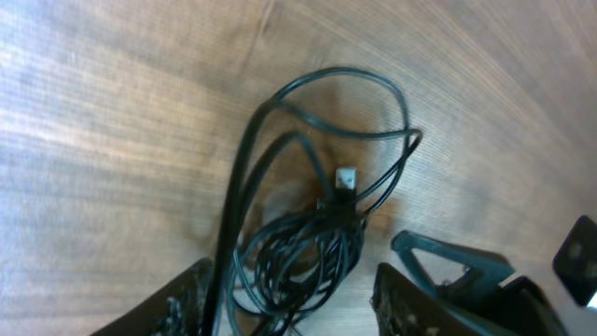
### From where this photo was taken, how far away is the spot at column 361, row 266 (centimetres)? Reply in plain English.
Looks like 24.6 centimetres.

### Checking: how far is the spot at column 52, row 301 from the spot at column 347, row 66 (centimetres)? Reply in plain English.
Around 19.5 centimetres.

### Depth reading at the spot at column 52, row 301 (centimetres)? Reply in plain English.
That's 14.6 centimetres.

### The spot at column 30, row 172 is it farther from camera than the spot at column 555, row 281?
No.

